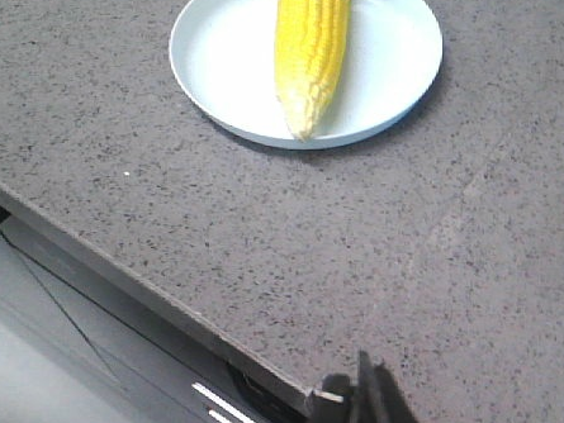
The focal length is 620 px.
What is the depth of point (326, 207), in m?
0.38
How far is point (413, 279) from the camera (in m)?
0.35
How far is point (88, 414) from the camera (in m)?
1.17
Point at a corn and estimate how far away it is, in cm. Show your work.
Location: (309, 39)
Edges: (273, 47), (345, 52)
Apparent span = sqrt((345 - 273)**2 + (52 - 47)**2) = 72 px
Physical span ~ 4.6 cm
Depth = focal length * physical span / apparent span = 620 * 4.6 / 72 = 39.6 cm
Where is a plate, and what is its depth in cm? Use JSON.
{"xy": [385, 62], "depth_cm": 44.1}
